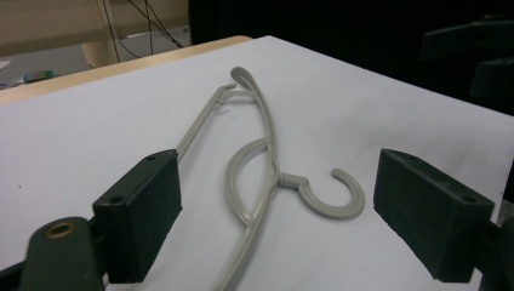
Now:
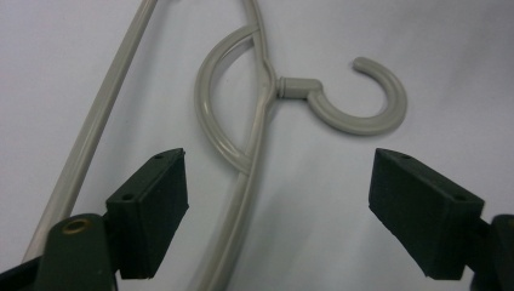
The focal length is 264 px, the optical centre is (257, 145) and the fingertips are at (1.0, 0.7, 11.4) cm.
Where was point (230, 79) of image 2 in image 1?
[249, 169]
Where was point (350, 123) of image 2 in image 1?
[326, 208]
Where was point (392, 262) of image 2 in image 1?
out of view
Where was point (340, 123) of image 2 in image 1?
[318, 207]
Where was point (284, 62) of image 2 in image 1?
[286, 164]
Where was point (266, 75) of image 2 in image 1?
[272, 170]
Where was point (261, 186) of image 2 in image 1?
[260, 239]
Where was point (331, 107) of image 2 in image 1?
[313, 197]
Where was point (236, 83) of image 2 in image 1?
[252, 172]
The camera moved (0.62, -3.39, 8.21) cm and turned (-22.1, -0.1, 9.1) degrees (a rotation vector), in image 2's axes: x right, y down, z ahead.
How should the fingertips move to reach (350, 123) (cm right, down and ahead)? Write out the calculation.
Match in image 1: (326, 208)
Lens distortion: small
Corrected for the turn = (326, 208) rotated by (22.1, 0.1, -9.1) degrees = (327, 93)
Disparity in y = 93 - 123 = -30 px
Pixels from centre = 93 - 145 = -52 px
Depth = (focal length * move down - pixels from centre * move ahead) / disparity = (264 * (-3.39) - (-52) * 8.21) / (-30) = (-894.96 - (-426.92)) / (-30) = -468.04 / (-30) = 15.6 cm
Right of the camera = (x - centre x) * depth / focal length = (350 - 257) * 15.6 / 264 = 5.5 cm
Down from the camera = (y - centre y) * depth / focal length = (123 - 145) * 15.6 / 264 = -1.3 cm
From the fingertips = (right, down, depth) - fingertips = (5.5, -1.3, 15.6) - (1.0, 0.7, 11.4) = (4.5, -2.0, 4.2) cm
Between the fingers? no
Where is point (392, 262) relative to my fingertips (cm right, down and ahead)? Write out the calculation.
Match in image 1: out of view, so can't triangulate
Depth by eye: about 12.9 cm
Right of the camera = (x - centre x) * depth / focal length = (392 - 257) * 12.9 / 264 = 6.6 cm
Down from the camera = (y - centre y) * depth / focal length = (262 - 145) * 12.9 / 264 = 5.7 cm
From the fingertips = (right, down, depth) - fingertips = (6.6, 5.7, 12.9) - (1.0, 0.7, 11.4) = (5.6, 5.0, 1.5) cm
Between the fingers? no
